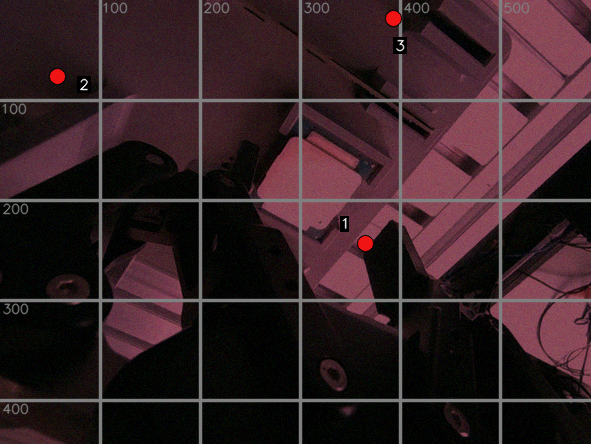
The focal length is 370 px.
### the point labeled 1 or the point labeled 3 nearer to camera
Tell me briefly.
The point labeled 3.

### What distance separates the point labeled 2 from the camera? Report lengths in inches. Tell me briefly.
It's 6.9 in away.

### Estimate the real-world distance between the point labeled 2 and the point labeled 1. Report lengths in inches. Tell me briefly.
About 7.4 in apart.

